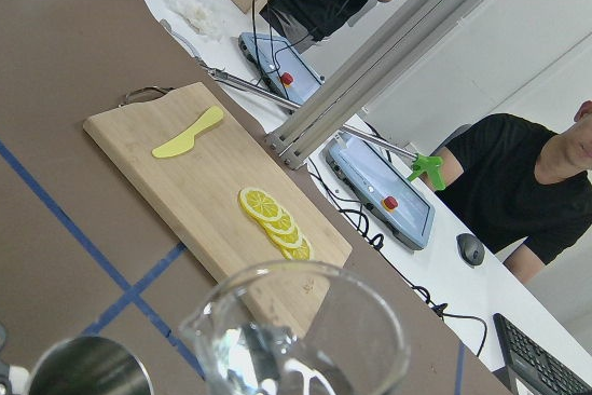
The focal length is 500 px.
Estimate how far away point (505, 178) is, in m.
1.503
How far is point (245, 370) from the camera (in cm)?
13.8
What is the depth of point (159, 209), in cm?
53.1
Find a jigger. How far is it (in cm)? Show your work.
Location: (91, 380)
Edges: (31, 375), (148, 375)
Size in the image = 148 - 31 = 117 px
True size ~ 4.3 cm
Distance = focal length * true size / size in the image = 500 * 4.3 / 117 = 18.4 cm
